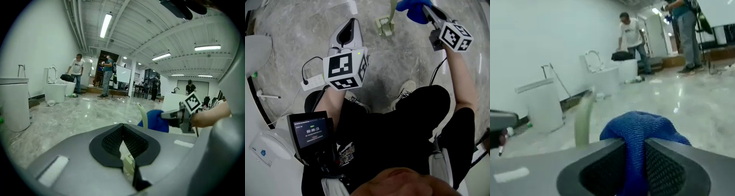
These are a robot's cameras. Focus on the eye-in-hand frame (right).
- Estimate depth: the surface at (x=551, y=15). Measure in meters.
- It's 1.61 meters away.
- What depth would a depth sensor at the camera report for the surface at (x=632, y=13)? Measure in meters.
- Depth: 3.25 meters.
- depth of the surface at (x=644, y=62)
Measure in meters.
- It's 2.31 meters away.
